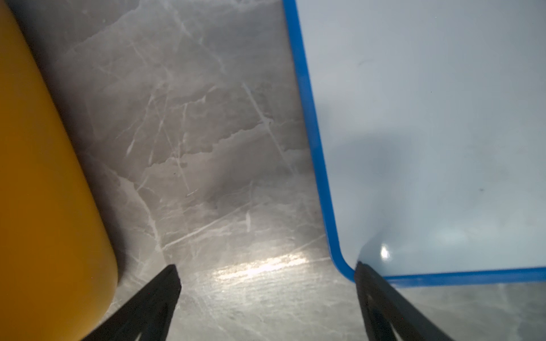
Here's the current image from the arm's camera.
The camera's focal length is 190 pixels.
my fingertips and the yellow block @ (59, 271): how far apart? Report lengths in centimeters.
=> 10.7
